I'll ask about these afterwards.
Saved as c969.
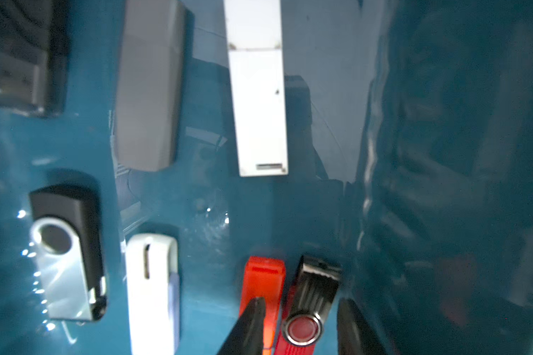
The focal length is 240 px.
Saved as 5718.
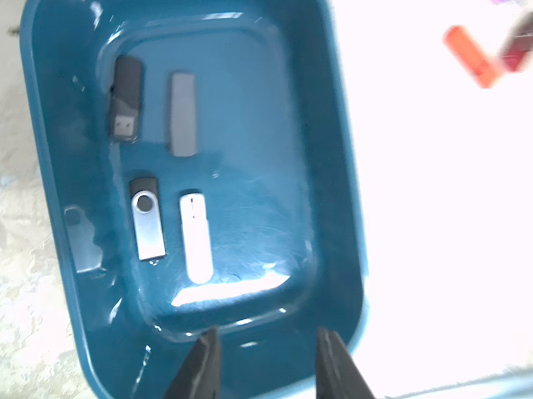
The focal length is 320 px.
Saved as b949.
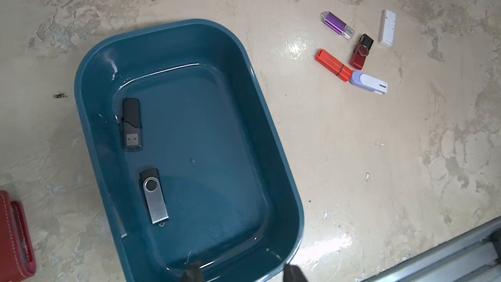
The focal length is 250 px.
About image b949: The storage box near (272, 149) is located 17 centimeters from the end effector's fingertips.
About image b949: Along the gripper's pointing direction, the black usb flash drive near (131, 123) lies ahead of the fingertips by 19 centimeters.
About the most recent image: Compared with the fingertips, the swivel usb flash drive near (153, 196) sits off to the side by 10 centimeters left.
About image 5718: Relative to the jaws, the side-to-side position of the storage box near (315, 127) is 3 centimeters right.
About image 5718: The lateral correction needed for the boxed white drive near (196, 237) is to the left.
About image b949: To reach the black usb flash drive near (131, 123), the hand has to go left.
